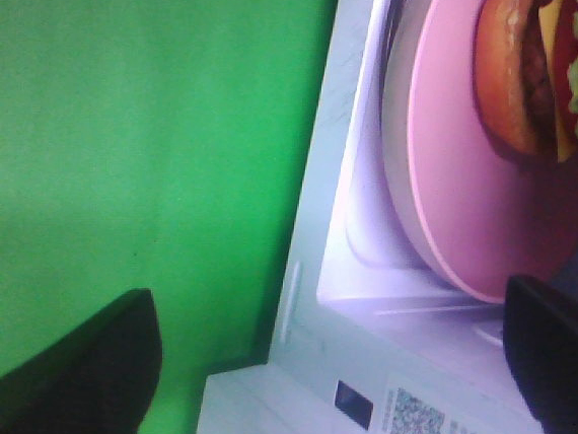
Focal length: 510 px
Determine whether the microwave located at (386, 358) or the burger is closer to the gripper's fingertip.
microwave
